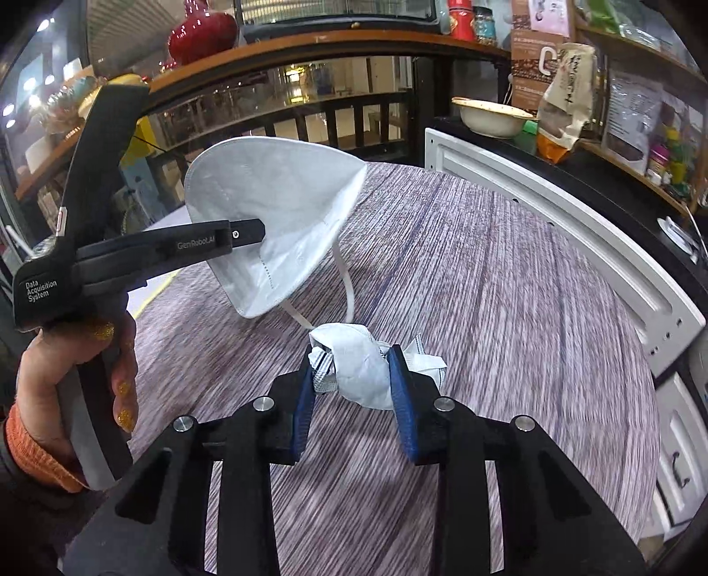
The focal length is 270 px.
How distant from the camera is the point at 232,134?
96.7 cm

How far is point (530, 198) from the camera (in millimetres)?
426

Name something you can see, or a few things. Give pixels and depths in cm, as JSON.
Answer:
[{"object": "wad", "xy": [359, 368], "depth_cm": 12.3}]

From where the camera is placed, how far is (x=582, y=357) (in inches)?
6.36

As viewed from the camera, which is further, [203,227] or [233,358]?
[233,358]

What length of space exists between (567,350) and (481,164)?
0.488m

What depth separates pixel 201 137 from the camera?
0.914 m

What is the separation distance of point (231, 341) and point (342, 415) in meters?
0.116

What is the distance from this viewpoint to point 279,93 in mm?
948

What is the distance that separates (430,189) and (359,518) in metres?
0.389

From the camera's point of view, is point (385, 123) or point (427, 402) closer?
point (427, 402)

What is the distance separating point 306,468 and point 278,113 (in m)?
1.247

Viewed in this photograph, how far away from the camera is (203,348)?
211 mm

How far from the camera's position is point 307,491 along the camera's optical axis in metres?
0.129

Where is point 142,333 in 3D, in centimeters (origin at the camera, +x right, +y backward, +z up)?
(-23.3, -22.8, -5.1)

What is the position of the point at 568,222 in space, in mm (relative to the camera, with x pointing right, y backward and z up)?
(374, -360, 114)

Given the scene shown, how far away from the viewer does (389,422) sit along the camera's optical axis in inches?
6.24
